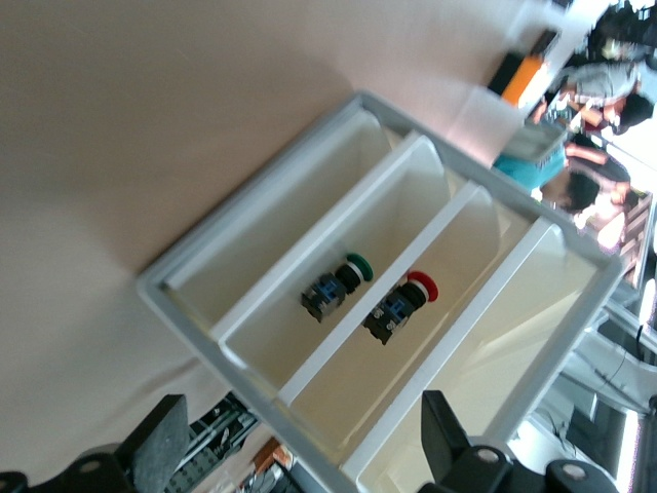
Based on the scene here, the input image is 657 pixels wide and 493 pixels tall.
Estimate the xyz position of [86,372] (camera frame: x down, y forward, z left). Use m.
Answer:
(0.112, 0.365, 0.227)

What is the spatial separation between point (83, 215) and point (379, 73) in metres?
0.31

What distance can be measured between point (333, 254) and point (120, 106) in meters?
0.22

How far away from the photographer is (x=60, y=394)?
0.36 metres

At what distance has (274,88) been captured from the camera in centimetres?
30.9

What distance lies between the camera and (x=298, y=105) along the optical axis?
345 millimetres

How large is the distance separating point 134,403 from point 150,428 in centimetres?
42.8

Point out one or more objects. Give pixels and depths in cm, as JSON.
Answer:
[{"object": "green-capped button", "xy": [334, 289], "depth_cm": 41.0}]

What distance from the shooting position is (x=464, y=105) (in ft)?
2.36

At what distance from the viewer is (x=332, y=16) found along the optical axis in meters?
0.30

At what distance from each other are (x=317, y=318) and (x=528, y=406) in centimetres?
21.0

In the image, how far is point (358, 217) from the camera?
1.189ft

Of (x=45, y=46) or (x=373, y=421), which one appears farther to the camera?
(x=373, y=421)

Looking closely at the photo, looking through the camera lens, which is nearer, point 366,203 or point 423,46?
point 366,203

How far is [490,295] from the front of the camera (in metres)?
0.30

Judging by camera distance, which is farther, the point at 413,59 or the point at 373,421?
the point at 413,59

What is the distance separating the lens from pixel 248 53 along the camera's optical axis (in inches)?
10.54

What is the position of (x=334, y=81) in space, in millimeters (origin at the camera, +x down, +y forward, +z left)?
(-155, 364, -2)
